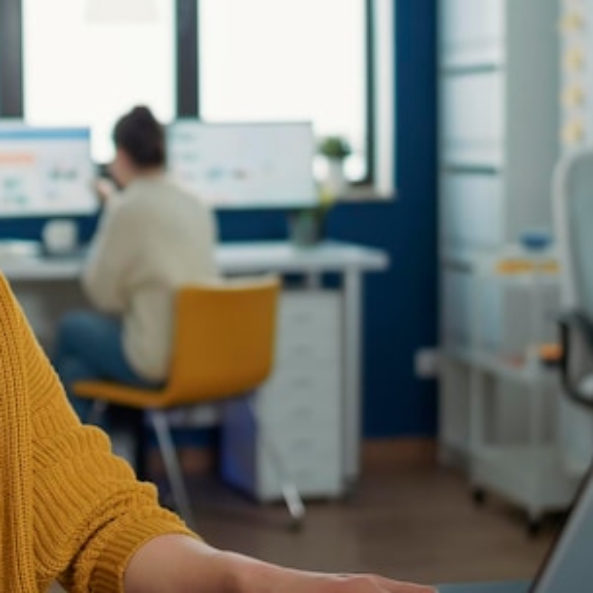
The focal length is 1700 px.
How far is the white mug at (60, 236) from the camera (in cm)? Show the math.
Endpoints: (41, 236), (78, 236)
Real span ≈ 11.8 cm
Span in pixels = 78 − 41 = 37 px
Distance from the camera = focal length × real span / span in pixels = 1700 × 11.8 / 37 = 542.2 cm
